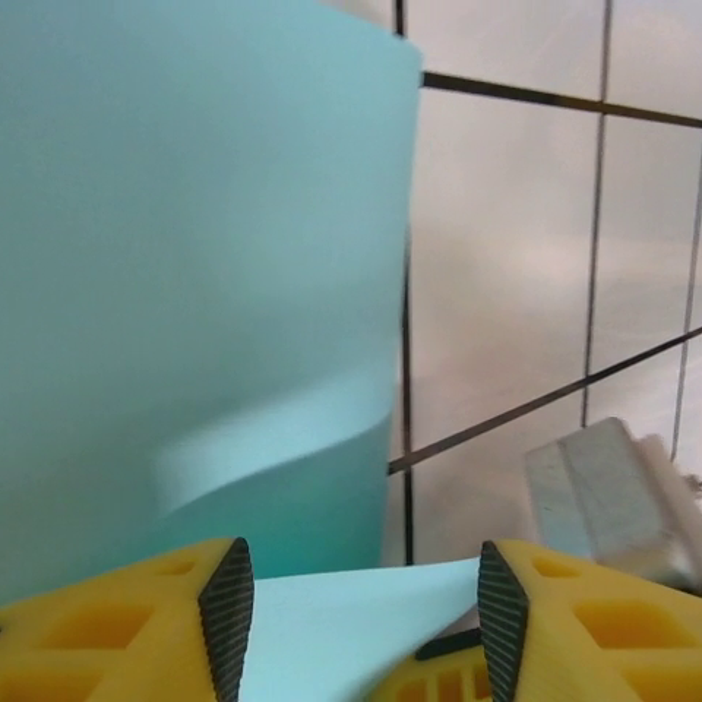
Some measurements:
Q: Camera distance of the paper at (152, 193)? Round it. Write numbers in words.
A: ten centimetres
Q: lateral offset of the paper at (152, 193) from the gripper fingers? Round it. Write numbers in words.
A: left: four centimetres
Q: wrist view, how much up or down to line the jaws with the paper at (152, 193)? Round it. Write numbers in words.
A: up: five centimetres
